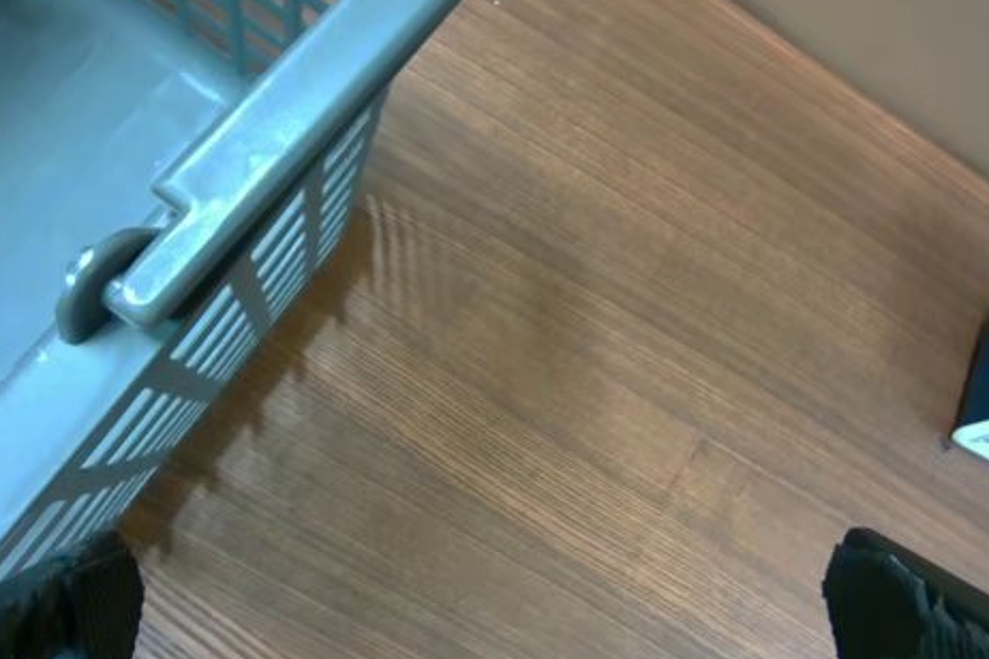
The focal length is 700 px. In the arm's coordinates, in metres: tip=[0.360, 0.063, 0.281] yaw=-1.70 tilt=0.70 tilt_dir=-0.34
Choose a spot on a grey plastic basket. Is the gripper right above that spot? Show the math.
Grey plastic basket: pixel (26, 105)
Going straight down, the gripper lands at: (387, 505)
Gap right in the picture: about -0.196 m
Gap up in the picture: about 0.199 m
Picture right, in the arm's axes = (cos(yaw), sin(yaw)) = (cos(-1.70), sin(-1.70)) = (-0.129, -0.992)
Picture up, in the arm's axes = (-sin(yaw), cos(yaw)) = (0.992, -0.129)
Move = gap right * picture right + gap up * picture up = -0.196 * (-0.129, -0.992) + 0.199 * (0.992, -0.129) = (0.223, 0.169) m
Goal = tip + move = (0.360, 0.063) + (0.223, 0.169) = (0.583, 0.232) m
Length of the move = sqrt(0.223^2 + 0.169^2) = 0.280 m
Lined up (within 0.02 m)? 0.280 >= 0.02, so no
